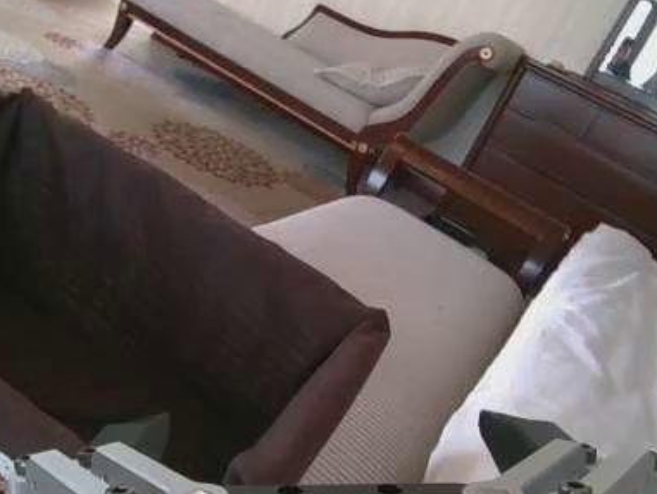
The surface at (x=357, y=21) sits 361.1 cm from the camera.
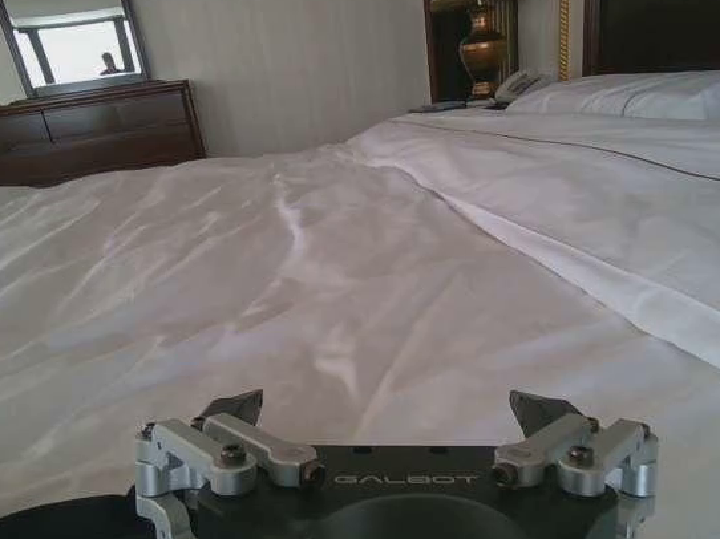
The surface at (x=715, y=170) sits 53.2 cm from the camera.
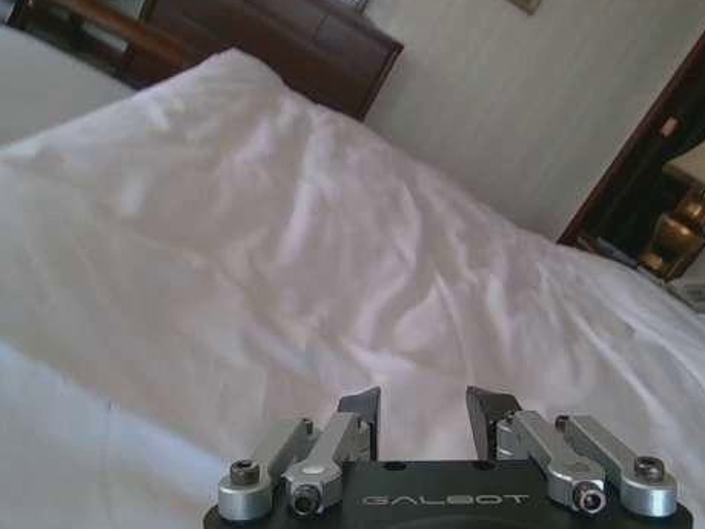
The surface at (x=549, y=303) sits 106.6 cm from the camera.
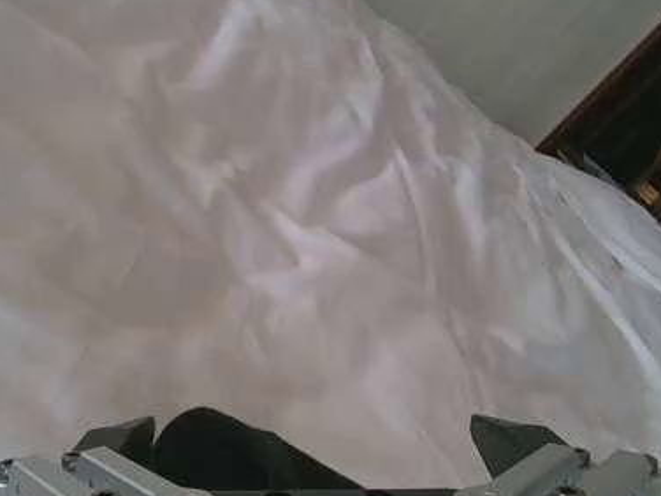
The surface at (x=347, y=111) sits 69.1 cm from the camera.
